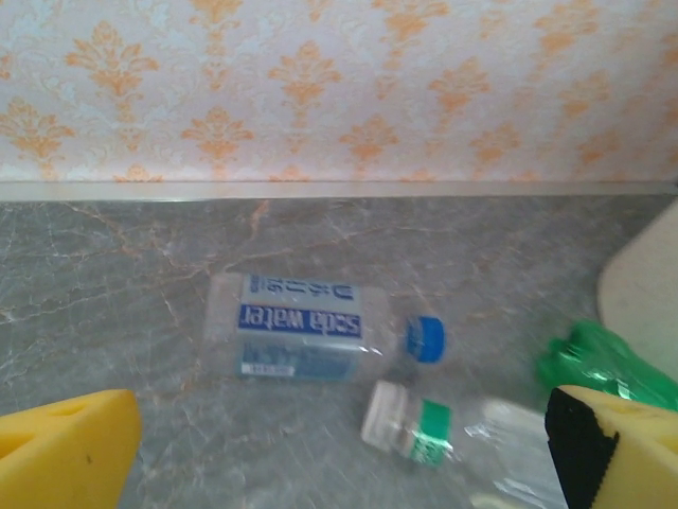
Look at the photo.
> Seen from behind a backlit sign showing this photo, does the blue-capped bottle at <302, 329> appear to the left or right of the blue cap at <425, 329>?
A) right
B) left
A
> If you stuck a marker halfway between the wallpaper and the blue-capped bottle at <302, 329>, which side of the marker would the blue-capped bottle at <302, 329> be on, right or left?
A) right
B) left
A
> In standard image pixel coordinates, would the check x(the blue cap at <425, 329>) < x(the wallpaper) pass?
A) no
B) yes
A
> After rotating the image 180 degrees, would the blue cap at <425, 329> be shown lower than the wallpaper?
A) no
B) yes
A
